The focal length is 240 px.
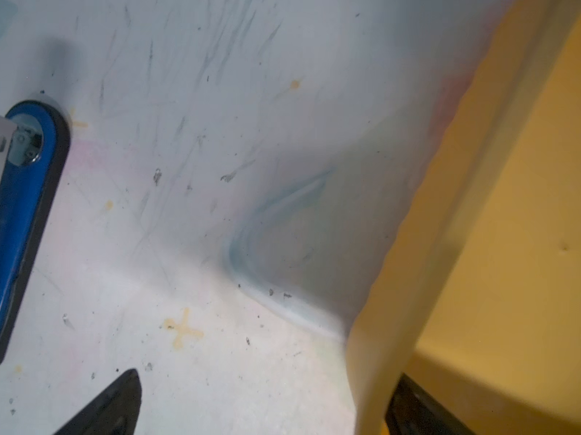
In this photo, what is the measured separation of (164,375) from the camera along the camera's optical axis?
0.130 metres

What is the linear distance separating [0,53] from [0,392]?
0.198 m

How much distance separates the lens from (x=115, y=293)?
0.132 metres

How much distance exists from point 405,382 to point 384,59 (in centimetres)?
14.2

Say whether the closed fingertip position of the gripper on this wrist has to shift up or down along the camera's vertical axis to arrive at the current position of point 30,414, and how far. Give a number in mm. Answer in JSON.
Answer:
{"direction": "down", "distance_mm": 57}

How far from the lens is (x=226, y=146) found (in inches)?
5.49

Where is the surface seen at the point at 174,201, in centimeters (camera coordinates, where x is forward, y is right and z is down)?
(13.7, -6.9, -0.9)

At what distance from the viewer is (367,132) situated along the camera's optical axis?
0.140 metres

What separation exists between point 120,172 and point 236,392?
0.455 feet

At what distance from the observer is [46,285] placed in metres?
0.131

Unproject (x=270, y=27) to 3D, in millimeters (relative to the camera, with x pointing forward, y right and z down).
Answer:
(144, -12, -99)

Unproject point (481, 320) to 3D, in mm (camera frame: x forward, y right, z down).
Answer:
(131, 93, 48)

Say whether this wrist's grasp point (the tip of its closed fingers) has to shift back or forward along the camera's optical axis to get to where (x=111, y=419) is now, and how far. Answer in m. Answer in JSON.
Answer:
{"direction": "back", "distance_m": 0.025}

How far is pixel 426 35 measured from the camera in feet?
0.470

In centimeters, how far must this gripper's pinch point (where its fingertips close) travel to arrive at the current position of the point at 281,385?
5.2

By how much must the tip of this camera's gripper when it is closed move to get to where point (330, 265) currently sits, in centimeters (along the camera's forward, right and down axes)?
(4.6, 3.4, -3.3)

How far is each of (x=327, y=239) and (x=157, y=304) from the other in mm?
104

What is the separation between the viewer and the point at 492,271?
0.433ft

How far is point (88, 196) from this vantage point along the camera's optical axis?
5.31 inches

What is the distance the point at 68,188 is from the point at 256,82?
127 mm

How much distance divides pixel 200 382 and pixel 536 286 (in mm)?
178

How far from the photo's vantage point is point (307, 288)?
0.441 ft
